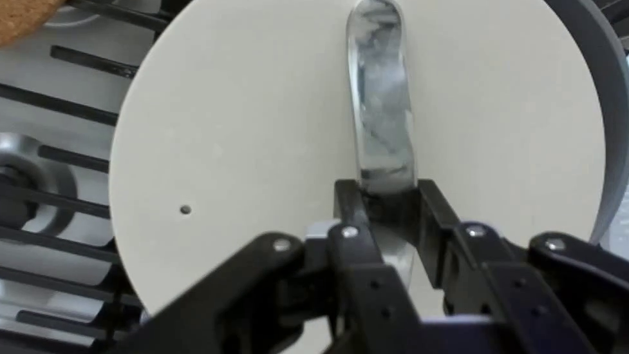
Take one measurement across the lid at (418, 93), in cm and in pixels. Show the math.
Actual size ≈ 17.7 cm
Edge pixels: (112, 146), (586, 64)
Size in the image = √((586 − 112)² + (146 − 64)²) = 481 px
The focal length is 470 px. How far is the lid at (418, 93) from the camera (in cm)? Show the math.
Distance = focal length × actual size ÷ size in the image = 470 × 17.7 ÷ 481 = 17.3 cm
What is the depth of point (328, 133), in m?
0.178
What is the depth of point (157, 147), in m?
0.178
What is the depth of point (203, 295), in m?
0.100
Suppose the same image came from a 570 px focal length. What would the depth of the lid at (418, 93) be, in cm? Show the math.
Distance = focal length × actual size ÷ size in the image = 570 × 17.7 ÷ 481 = 21.0 cm
